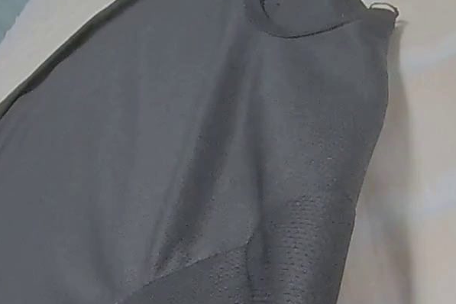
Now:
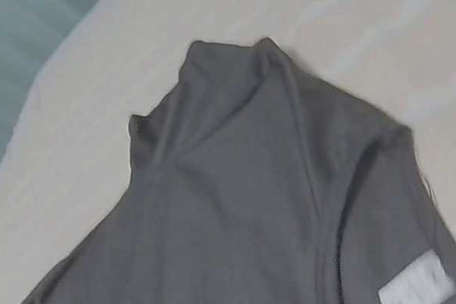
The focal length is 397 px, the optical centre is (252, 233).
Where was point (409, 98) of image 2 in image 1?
out of view
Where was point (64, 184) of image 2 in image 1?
[61, 38]
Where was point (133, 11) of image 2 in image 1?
out of view
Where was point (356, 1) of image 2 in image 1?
out of view
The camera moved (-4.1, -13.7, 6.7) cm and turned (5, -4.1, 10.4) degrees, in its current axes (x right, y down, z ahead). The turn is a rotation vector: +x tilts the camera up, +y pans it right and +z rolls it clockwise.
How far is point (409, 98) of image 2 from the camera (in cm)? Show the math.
Match in image 1: out of view, so can't triangulate
Depth: about 21.0 cm
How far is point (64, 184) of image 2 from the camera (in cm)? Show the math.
Match in image 1: (61, 38)
Lens distortion: too large to triangulate
Depth: about 55.7 cm
